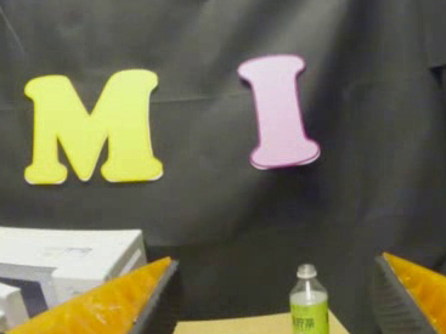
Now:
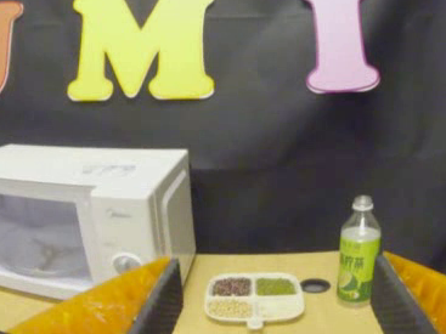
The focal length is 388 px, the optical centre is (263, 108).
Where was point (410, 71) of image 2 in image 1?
[350, 138]
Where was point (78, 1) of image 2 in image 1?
[29, 87]
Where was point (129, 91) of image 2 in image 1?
[82, 175]
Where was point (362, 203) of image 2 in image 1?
[306, 271]
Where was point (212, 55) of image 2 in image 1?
[158, 138]
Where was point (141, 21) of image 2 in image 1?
[90, 106]
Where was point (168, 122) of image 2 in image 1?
[121, 204]
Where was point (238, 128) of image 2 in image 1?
[189, 206]
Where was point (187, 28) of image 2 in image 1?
[134, 113]
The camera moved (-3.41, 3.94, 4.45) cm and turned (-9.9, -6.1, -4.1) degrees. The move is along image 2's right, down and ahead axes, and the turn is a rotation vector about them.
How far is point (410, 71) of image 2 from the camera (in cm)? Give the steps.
In image 1: (350, 138)
Lens distortion: too large to triangulate
Depth ~ 83.7 cm
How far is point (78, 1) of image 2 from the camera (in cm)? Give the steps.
In image 1: (29, 87)
Lens distortion: too large to triangulate
Depth ~ 82.8 cm
